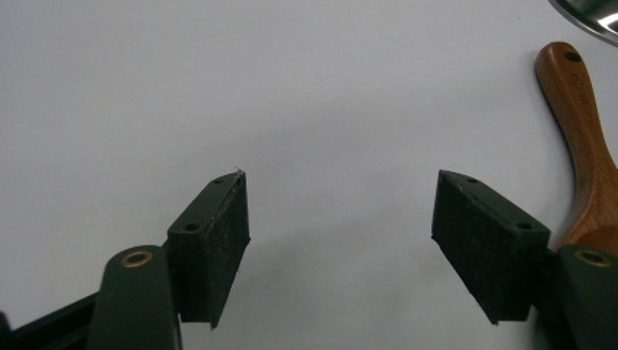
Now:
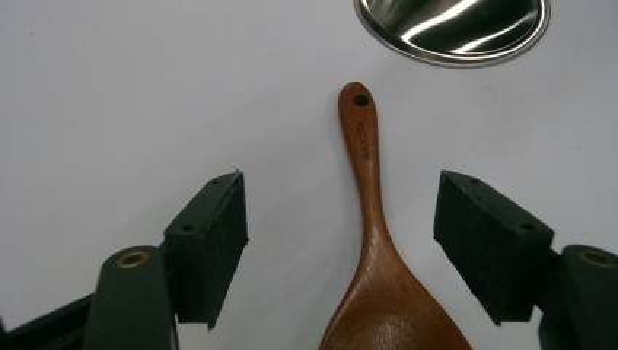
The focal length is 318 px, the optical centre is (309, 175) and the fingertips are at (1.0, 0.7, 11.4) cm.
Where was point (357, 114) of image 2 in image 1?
[570, 67]
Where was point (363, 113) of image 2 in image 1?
[576, 66]
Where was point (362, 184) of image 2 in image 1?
[583, 125]
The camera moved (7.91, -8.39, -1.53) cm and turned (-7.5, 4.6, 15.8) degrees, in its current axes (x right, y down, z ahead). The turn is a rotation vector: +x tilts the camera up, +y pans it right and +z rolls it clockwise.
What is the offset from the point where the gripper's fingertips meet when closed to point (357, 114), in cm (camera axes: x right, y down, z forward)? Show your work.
In image 1: (570, 67)
Lens distortion: small
With the camera's turn undone = (570, 67) rotated by (7.5, -4.6, -15.8) degrees = (502, -40)
Disparity in y = -40 − 114 = -154 px
Pixels from centre = -40 − 175 = -215 px
Depth = (focal length × move down − pixels from centre × move ahead) ÷ disparity = (318 × (-8.39) − (-215) × (-1.53)) ÷ (-154) = (-2668.02 − 328.95) ÷ (-154) = -2996.97 ÷ (-154) = 19.5 cm
Right of the camera = (x − centre x) × depth ÷ focal length = (357 − 309) × 19.5 ÷ 318 = 2.9 cm
Down from the camera = (y − centre y) × depth ÷ focal length = (114 − 175) × 19.5 ÷ 318 = -3.7 cm
From the fingertips = (right, down, depth) − fingertips = (2.9, -3.7, 19.5) − (1.0, 0.7, 11.4) = (1.9, -4.4, 8.1) cm
Between the fingers? no
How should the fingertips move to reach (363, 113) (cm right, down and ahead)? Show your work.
In image 1: (576, 66)
Lens distortion: small
With the camera's turn undone = (576, 66) rotated by (7.5, -4.6, -15.8) degrees = (507, -42)
Disparity in y = -42 − 113 = -155 px
Pixels from centre = -42 − 175 = -217 px
Depth = (focal length × move down − pixels from centre × move ahead) ÷ disparity = (318 × (-8.39) − (-217) × (-1.53)) ÷ (-155) = (-2668.02 − 332.01) ÷ (-155) = -3000.03 ÷ (-155) = 19.4 cm
Right of the camera = (x − centre x) × depth ÷ focal length = (363 − 309) × 19.4 ÷ 318 = 3.3 cm
Down from the camera = (y − centre y) × depth ÷ focal length = (113 − 175) × 19.4 ÷ 318 = -3.8 cm
From the fingertips = (right, down, depth) − fingertips = (3.3, -3.8, 19.4) − (1.0, 0.7, 11.4) = (2.3, -4.5, 8.0) cm
Between the fingers? no
